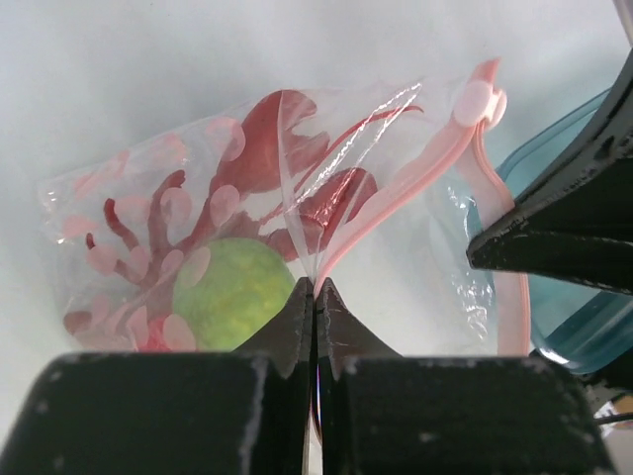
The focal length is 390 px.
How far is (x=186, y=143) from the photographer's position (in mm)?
338

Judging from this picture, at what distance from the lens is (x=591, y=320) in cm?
47.3

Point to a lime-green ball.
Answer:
(232, 292)

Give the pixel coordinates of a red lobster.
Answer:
(272, 148)

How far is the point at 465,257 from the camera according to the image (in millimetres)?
429

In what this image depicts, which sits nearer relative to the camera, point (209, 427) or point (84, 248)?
point (209, 427)

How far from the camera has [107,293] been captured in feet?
1.027

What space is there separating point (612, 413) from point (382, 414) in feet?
2.074

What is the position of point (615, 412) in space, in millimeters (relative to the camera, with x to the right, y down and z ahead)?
(388, 229, 490)

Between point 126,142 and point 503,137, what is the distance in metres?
0.390

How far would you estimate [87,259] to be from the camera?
1.049 ft

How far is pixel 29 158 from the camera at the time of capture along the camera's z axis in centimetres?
31.5

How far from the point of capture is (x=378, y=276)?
40.0 centimetres

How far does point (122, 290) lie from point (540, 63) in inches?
19.63

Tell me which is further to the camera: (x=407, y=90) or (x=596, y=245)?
(x=407, y=90)

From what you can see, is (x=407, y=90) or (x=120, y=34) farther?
(x=407, y=90)

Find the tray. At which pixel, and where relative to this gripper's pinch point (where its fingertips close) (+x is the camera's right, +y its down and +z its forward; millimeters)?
[584,332], offset (334, 102, 319)

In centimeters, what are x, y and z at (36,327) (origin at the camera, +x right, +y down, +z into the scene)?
(-23.2, 7.7, 32.1)

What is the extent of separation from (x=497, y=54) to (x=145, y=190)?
39.4 centimetres

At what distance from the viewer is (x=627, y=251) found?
0.143 m
